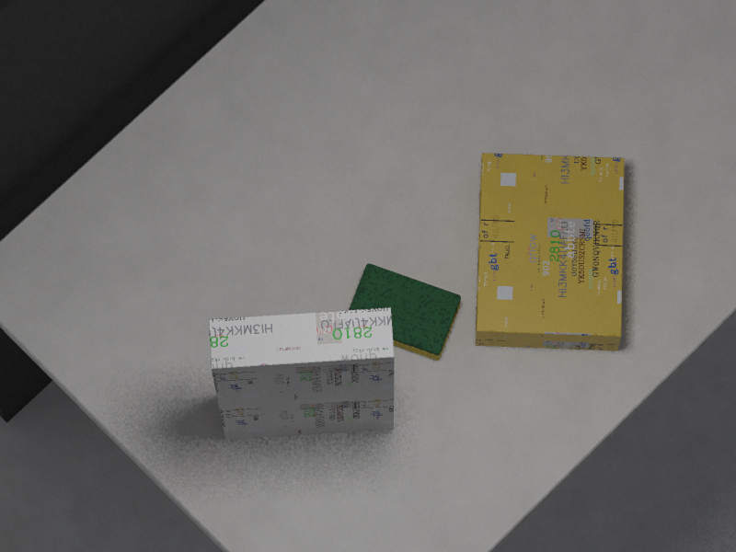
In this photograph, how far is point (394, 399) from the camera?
3.494 m

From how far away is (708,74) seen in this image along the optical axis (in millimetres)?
3609

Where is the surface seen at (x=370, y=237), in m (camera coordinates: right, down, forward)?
(0.003, -0.044, 3.552)

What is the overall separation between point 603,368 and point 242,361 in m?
0.501

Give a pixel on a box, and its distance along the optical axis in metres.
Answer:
[550,252], 3.482 metres

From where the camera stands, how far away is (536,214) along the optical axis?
3496mm

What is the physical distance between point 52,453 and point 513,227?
0.968 m

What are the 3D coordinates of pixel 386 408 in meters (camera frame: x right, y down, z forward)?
(0.021, 0.145, 3.395)

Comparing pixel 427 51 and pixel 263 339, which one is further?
pixel 427 51

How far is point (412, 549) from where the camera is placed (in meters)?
3.443

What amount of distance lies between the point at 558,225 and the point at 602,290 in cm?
9.0

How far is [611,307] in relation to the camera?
3.463 m

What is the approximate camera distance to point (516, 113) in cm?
359.6

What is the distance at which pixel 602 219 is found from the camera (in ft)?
11.462

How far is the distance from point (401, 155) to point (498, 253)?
0.185 m

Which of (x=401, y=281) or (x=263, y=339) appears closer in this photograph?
(x=263, y=339)

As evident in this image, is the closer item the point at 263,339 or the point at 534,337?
the point at 263,339

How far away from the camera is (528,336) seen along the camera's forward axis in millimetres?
3467
